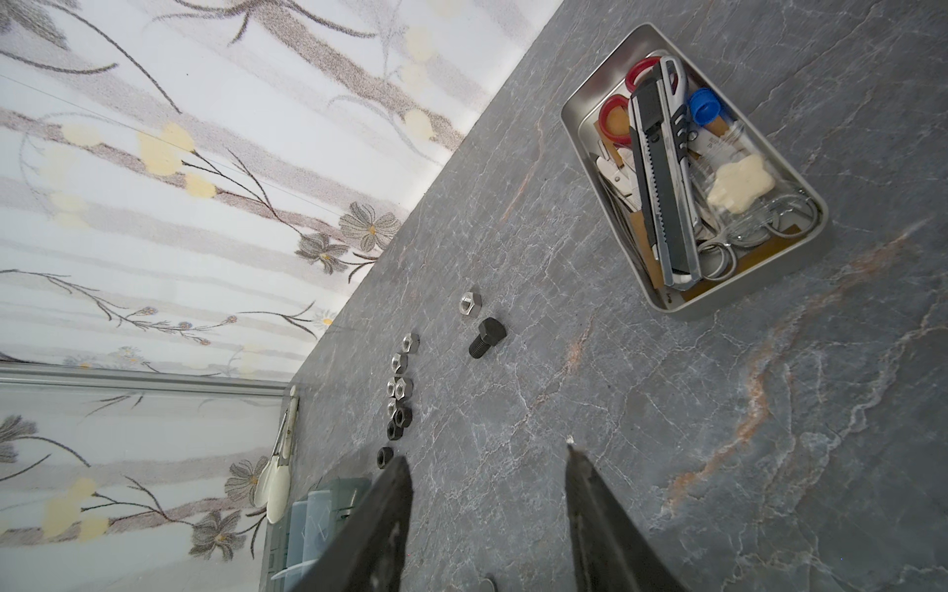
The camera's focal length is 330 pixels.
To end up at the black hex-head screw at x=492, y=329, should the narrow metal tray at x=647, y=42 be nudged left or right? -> left
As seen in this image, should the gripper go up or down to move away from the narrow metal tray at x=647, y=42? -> down
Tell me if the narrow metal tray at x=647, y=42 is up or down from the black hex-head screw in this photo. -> up
